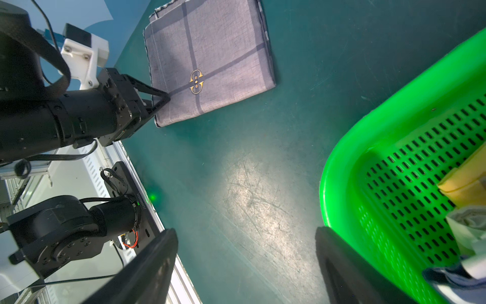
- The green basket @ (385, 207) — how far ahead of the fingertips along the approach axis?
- Estimated 81 mm.
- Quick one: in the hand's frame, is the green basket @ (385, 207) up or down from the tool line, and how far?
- Go 53 mm down.
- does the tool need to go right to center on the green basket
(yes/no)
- yes
